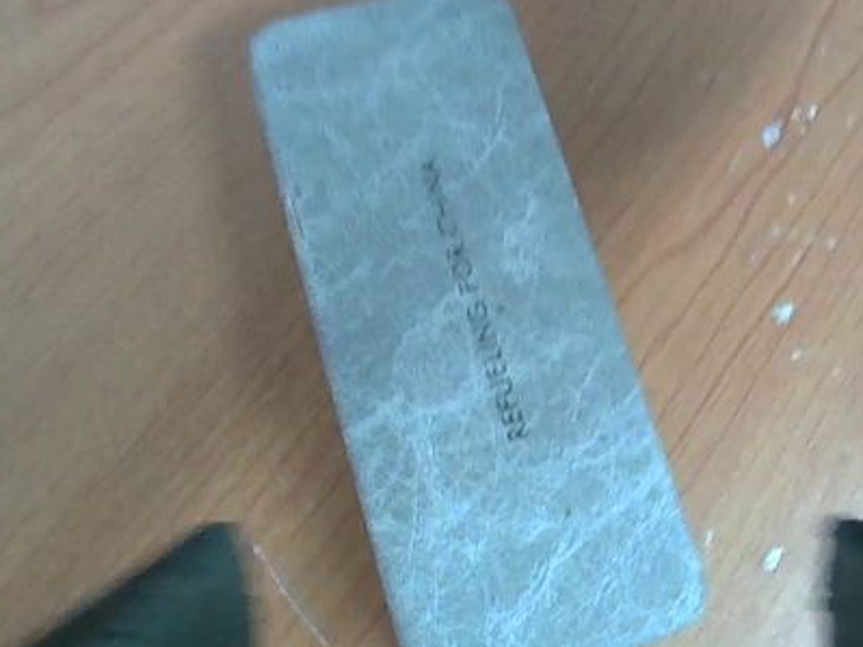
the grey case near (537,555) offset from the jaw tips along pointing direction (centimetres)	6.4
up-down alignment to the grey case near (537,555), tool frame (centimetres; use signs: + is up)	-5.7
